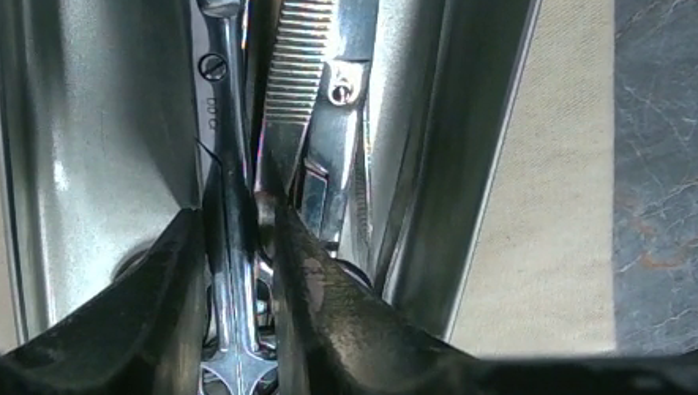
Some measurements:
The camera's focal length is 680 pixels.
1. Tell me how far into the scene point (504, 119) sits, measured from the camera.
Approximately 158 mm.
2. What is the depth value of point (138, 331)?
Depth: 82 mm.
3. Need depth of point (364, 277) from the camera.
Looks like 170 mm.
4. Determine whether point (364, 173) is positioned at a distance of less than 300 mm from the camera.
Yes
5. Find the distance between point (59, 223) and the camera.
Estimated at 144 mm.
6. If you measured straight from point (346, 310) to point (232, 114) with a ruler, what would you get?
56 mm
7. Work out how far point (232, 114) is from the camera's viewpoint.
Roughly 134 mm from the viewpoint.
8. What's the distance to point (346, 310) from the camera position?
Point (346, 310) sits about 93 mm away.
